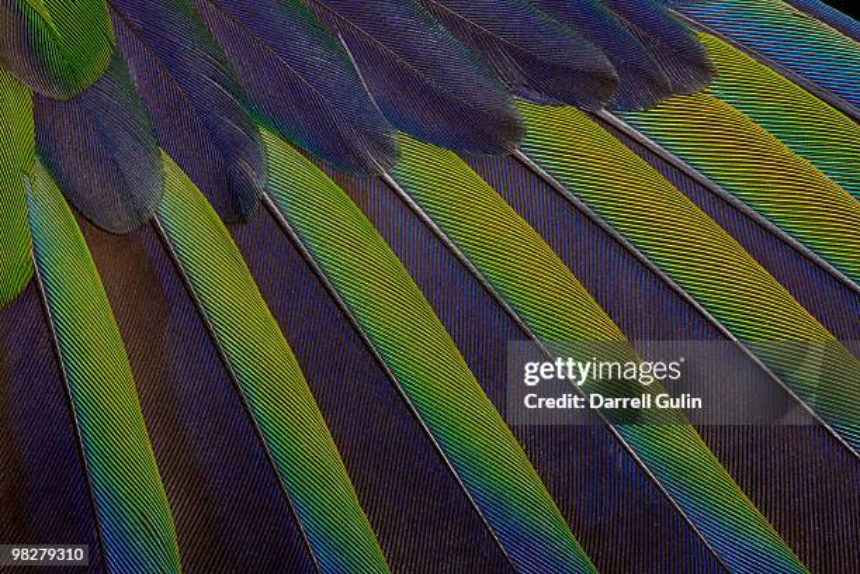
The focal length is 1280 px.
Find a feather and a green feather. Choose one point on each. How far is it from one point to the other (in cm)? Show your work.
Feather: pixel (582, 328), depth ~ 14.9 cm
Green feather: pixel (787, 113), depth ~ 15.3 cm
Gap in the image plane ~ 3.6 cm
Depth gap = 15.3 - 14.9 = 0.4 cm
Total distance = sqrt(gap in the image plane**2 + depth gap**2) = sqrt(3.6**2 + 0.4**2) = 3.6 cm
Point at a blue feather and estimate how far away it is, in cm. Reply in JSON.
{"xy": [103, 151], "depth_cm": 14.3}
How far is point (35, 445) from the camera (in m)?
0.146
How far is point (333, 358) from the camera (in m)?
0.148
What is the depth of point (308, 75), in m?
0.146
